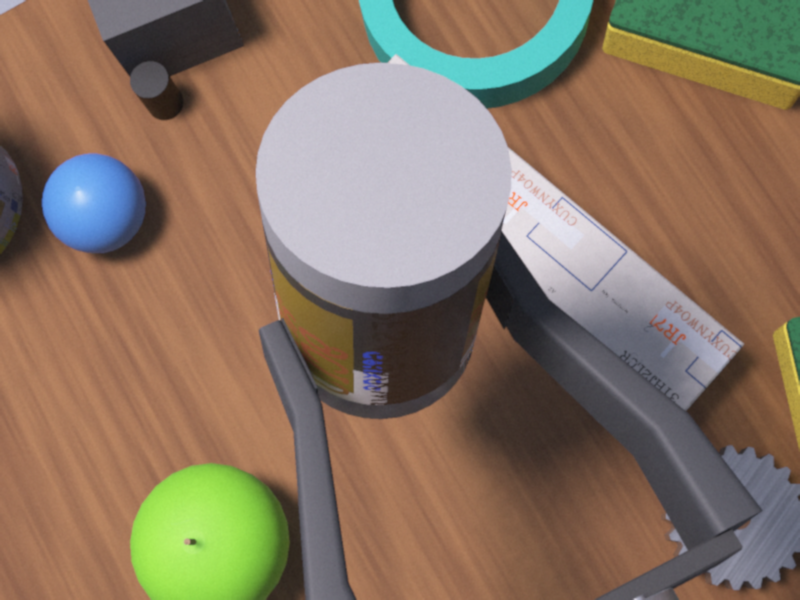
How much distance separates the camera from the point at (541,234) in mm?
Maybe 476 millimetres.

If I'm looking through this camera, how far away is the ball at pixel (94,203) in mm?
The ball at pixel (94,203) sits about 484 millimetres away.

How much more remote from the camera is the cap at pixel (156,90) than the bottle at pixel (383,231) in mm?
Approximately 241 millimetres.

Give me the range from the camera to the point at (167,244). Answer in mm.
521 millimetres from the camera.

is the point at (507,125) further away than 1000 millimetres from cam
Nope.

